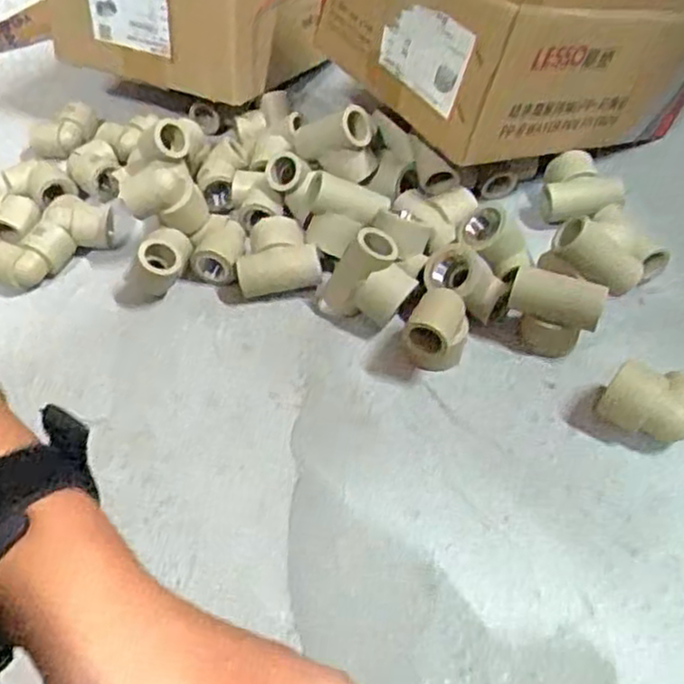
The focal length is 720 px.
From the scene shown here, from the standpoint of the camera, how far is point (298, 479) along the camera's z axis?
0.48 metres

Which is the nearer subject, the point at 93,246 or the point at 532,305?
the point at 532,305

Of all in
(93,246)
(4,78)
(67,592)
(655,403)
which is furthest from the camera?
(4,78)

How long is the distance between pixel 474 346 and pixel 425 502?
5.47 inches

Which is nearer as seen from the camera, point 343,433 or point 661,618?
point 661,618

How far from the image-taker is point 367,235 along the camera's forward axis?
0.53 metres

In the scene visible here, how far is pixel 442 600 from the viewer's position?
421mm

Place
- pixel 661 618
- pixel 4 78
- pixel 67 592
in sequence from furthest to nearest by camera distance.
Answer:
pixel 4 78 → pixel 661 618 → pixel 67 592

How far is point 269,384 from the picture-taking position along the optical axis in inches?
20.79

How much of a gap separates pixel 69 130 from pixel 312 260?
320mm

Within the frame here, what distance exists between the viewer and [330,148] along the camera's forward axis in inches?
24.75

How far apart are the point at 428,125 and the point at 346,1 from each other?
0.15 metres

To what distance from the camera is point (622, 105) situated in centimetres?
63.2

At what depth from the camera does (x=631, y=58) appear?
23.35 inches

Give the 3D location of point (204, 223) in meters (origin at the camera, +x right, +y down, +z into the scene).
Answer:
(-0.113, -0.098, 0.598)

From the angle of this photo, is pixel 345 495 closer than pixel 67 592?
No

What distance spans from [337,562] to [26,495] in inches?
9.95

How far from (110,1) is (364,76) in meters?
0.25

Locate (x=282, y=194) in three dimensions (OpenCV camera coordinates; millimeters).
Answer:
(-51, -127, 625)

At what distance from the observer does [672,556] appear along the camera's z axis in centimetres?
43.1

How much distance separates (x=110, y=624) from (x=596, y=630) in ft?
0.99

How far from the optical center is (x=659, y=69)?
0.62 m

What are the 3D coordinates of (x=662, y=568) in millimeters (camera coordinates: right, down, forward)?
(190, 134, 428)
